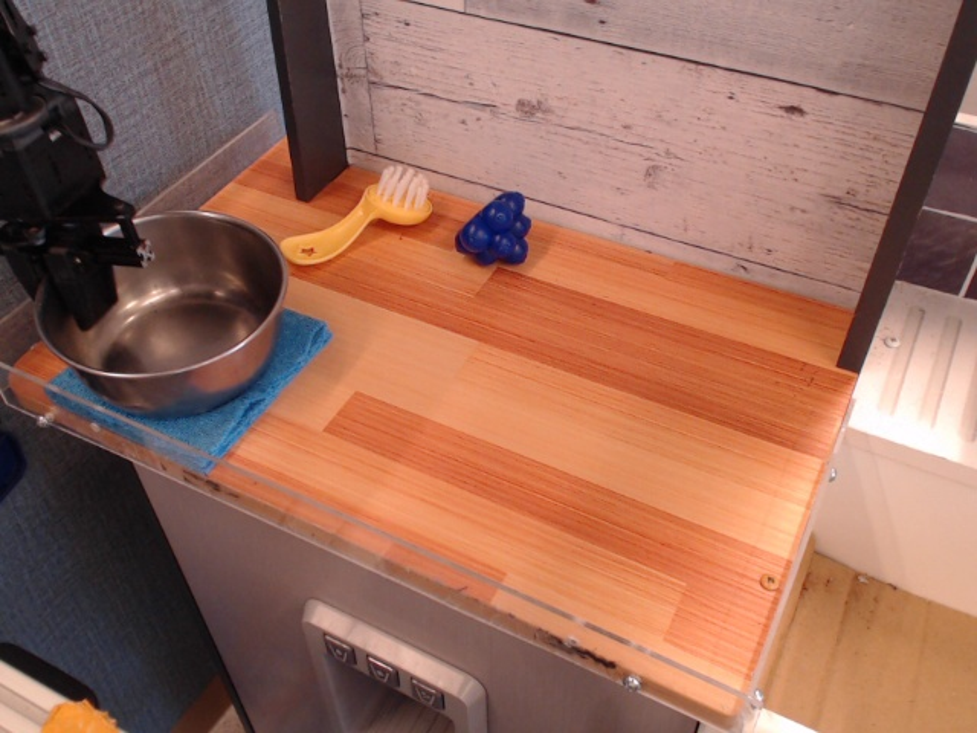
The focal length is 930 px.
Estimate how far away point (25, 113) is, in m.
0.405
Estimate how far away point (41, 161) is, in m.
0.420
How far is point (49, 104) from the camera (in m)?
0.420
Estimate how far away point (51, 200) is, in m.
0.428
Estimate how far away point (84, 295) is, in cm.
45.1
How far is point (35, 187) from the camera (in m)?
0.419
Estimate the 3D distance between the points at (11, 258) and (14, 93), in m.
0.086
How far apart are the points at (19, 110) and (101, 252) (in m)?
0.071
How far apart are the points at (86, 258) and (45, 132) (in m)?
0.060
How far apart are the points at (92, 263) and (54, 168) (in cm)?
4.7
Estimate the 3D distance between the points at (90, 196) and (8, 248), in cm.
4.8
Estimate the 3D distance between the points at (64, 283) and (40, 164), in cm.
5.8
